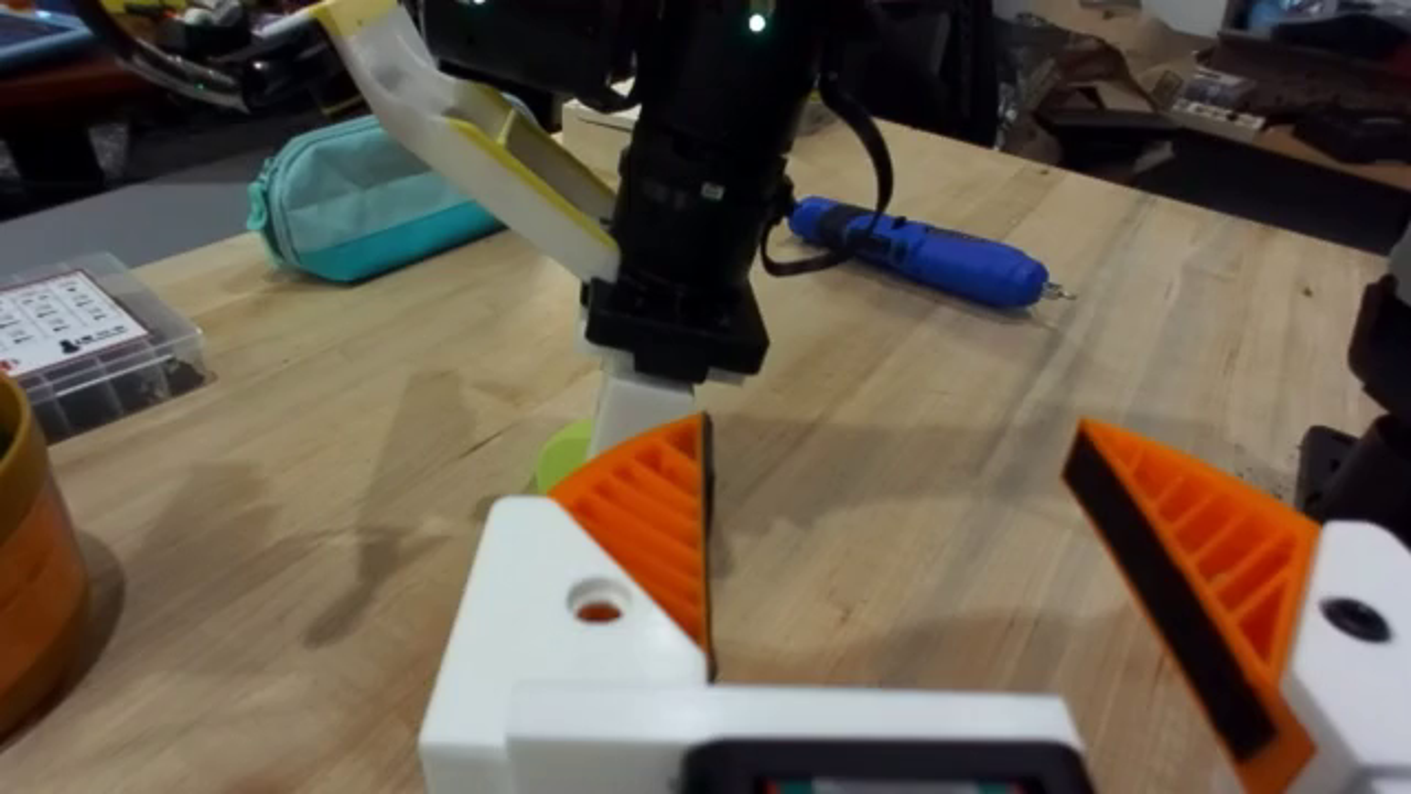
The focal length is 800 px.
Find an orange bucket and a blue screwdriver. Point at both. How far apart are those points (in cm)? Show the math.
Orange bucket: at (34, 576), depth ≈ 27.5 cm
Blue screwdriver: at (916, 248), depth ≈ 61.1 cm
Offset in the image plane ≈ 43.2 cm
Depth offset = 61.1 − 27.5 = 33.6 cm
Straight-line distance = √(offset in the image plane² + depth offset²) = √(43.2² + 33.6²) = 54.7 cm
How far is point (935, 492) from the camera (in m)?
0.43
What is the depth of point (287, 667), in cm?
31.8
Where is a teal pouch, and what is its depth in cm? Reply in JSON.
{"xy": [364, 186], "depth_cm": 54.6}
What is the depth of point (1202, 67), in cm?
158.7
